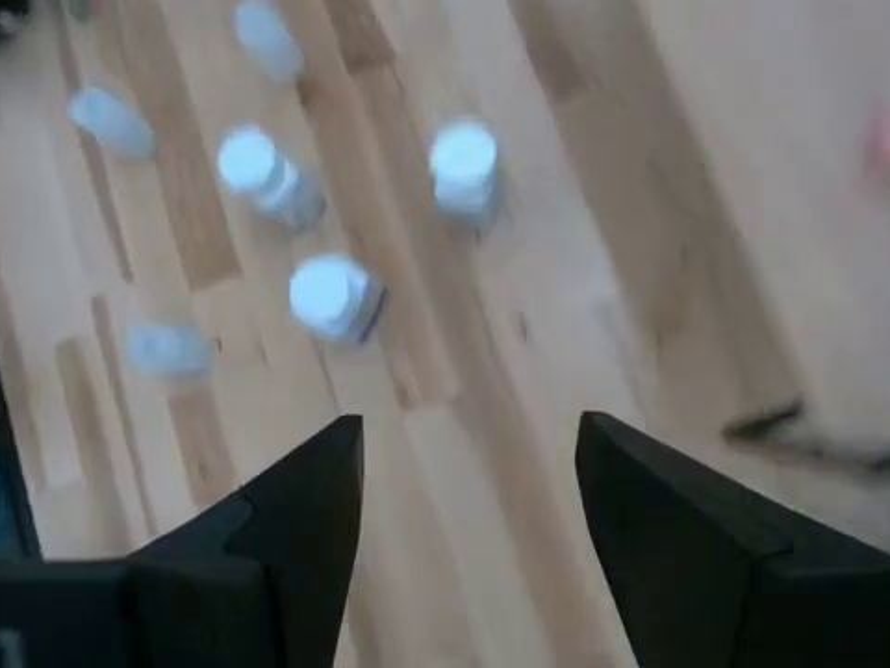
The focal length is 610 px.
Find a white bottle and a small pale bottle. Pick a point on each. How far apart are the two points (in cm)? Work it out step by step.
White bottle: pixel (262, 175), depth ~ 38.4 cm
Small pale bottle: pixel (104, 117), depth ~ 44.5 cm
Difference in the image plane ~ 14.7 cm
Depth difference = 44.5 - 38.4 = 6.1 cm
Straight-line distance = sqrt(difference in the image plane**2 + depth difference**2) = sqrt(14.7**2 + 6.1**2) = 15.9 cm
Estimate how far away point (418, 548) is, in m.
0.43
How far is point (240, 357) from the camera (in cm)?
46.5
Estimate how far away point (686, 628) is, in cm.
7.1
